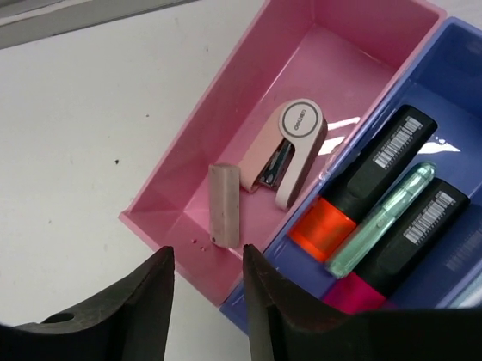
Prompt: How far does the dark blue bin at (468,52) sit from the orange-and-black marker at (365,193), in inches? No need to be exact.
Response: 3

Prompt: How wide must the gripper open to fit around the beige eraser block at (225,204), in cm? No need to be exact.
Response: 2

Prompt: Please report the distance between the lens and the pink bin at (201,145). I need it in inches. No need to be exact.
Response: 8

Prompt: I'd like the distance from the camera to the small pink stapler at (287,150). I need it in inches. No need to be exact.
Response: 8

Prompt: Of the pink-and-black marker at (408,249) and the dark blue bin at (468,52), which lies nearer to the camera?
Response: dark blue bin

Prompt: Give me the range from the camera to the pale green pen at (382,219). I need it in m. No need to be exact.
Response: 0.19

